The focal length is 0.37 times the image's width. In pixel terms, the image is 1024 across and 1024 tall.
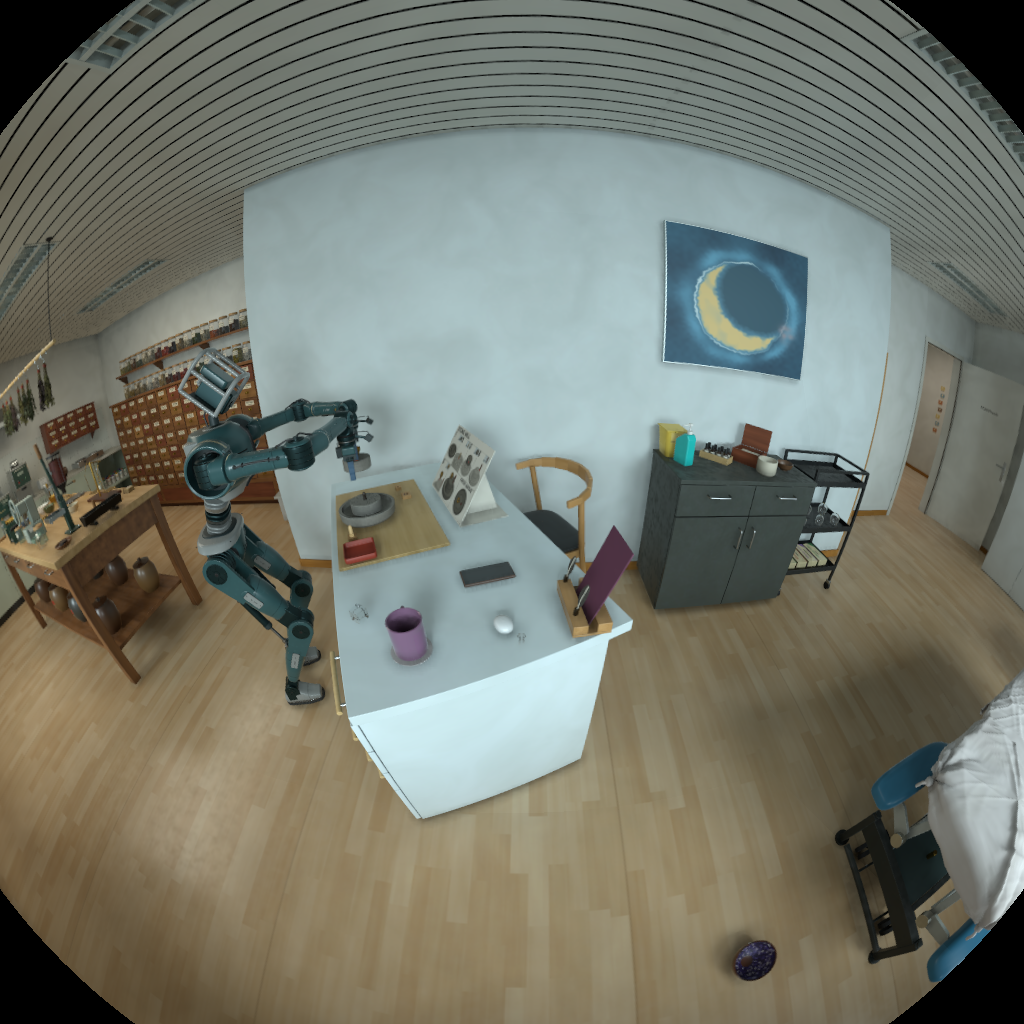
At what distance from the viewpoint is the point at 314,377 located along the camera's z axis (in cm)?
183.5

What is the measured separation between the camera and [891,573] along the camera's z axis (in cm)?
199.2

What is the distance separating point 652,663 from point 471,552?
110.2cm

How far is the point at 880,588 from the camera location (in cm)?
187.5

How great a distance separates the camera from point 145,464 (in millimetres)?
3124

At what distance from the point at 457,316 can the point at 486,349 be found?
0.22 meters

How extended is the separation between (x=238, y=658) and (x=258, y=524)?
1.73 m

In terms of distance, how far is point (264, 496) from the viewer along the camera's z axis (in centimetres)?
329.0

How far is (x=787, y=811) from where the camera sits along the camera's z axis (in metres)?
0.87

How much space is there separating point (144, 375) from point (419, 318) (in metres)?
4.33

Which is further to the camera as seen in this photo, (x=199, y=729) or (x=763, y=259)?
(x=763, y=259)

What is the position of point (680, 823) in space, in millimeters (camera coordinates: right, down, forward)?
(602, 1113, 956)

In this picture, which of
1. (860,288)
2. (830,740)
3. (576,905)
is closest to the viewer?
(576,905)

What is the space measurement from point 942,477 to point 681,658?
4.54 metres

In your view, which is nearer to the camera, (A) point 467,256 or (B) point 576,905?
(B) point 576,905

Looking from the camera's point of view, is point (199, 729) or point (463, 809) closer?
point (463, 809)

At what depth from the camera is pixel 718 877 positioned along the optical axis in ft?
2.39

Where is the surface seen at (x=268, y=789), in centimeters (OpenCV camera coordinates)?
(-97.8, 111.5, 103.2)

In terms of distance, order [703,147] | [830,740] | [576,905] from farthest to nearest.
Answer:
[703,147] > [830,740] > [576,905]

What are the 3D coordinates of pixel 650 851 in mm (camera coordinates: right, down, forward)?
(472, 1156, 881)

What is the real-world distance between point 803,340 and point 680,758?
2.23m

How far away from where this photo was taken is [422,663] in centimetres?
82.0

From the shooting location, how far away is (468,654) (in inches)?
33.35
